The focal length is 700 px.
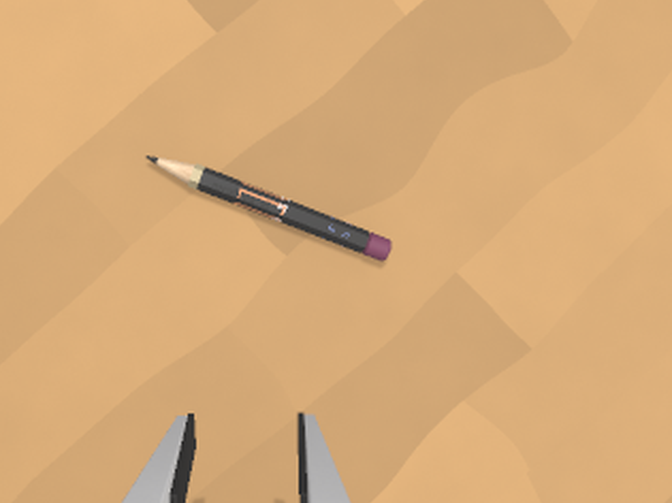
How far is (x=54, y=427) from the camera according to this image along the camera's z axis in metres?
0.255

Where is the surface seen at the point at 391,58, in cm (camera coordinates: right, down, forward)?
(2.1, -7.5, 27.5)

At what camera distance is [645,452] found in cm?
29.8

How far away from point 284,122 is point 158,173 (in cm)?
5.2

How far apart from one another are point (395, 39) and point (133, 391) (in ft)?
0.552

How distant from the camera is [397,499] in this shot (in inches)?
11.00

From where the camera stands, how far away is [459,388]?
0.929ft

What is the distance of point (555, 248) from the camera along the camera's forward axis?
0.289m

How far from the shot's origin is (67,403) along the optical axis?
25.5 cm

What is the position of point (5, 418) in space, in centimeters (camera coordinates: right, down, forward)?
(-12.1, 6.1, 25.1)

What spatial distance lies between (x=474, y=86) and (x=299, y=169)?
78 mm

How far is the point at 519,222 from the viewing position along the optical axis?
28.6 centimetres

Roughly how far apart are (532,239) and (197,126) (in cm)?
14.0

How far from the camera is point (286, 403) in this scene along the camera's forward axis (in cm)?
27.0
